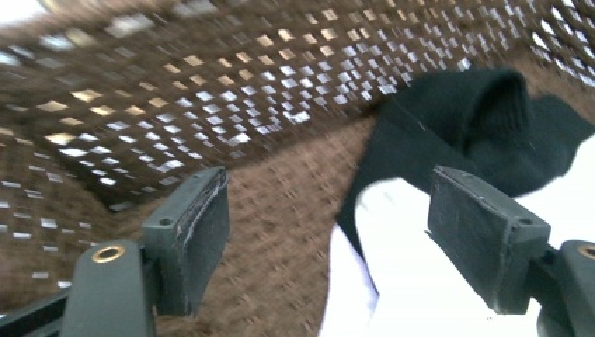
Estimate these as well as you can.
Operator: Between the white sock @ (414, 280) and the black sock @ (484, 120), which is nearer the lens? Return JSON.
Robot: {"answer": "white sock"}
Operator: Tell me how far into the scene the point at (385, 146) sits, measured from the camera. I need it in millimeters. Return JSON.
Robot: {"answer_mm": 189}
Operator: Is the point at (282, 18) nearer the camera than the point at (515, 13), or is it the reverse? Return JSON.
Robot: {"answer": "point at (282, 18)"}
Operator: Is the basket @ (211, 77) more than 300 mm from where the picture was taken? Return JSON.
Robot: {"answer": false}
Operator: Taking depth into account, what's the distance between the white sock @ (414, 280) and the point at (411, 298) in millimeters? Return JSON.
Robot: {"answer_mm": 9}
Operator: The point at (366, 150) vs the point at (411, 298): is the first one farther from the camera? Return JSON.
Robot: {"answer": true}
